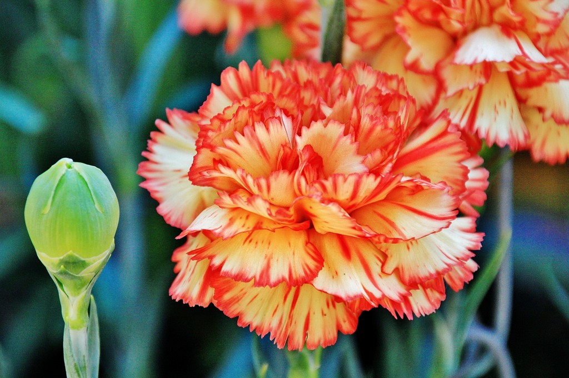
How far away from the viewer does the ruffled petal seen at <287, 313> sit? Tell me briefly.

Roughly 0.153 metres.

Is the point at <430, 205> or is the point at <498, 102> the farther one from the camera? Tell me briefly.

The point at <498, 102>, by depth.

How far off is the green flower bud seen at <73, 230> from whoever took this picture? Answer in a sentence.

I'd estimate 0.149 metres.

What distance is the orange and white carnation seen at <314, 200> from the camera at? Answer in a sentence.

It's roughly 0.142 metres from the lens.

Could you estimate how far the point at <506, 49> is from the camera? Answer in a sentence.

That's 0.170 metres.

